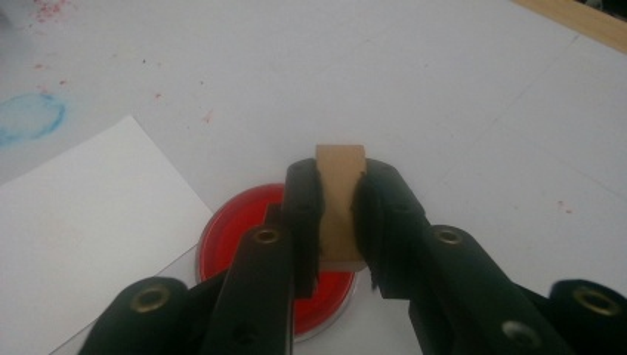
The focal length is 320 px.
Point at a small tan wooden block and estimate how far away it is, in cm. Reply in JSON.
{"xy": [340, 163], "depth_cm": 10.2}
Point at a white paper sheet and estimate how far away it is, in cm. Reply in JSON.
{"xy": [89, 215], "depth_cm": 17.8}
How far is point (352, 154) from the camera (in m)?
0.10
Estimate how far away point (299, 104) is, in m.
0.23
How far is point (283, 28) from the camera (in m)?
0.27
